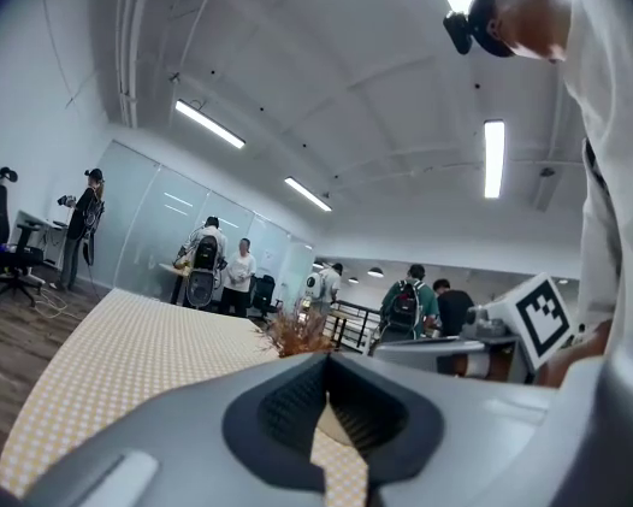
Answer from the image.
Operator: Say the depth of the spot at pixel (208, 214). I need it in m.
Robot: 3.28 meters
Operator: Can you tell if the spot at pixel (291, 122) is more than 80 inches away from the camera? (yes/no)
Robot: yes
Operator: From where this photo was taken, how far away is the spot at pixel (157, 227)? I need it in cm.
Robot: 263 centimeters
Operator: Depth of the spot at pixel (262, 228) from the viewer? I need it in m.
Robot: 4.12 meters
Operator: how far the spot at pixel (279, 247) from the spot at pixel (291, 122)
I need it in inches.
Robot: 109 inches
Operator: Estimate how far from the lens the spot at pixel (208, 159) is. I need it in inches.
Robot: 125 inches
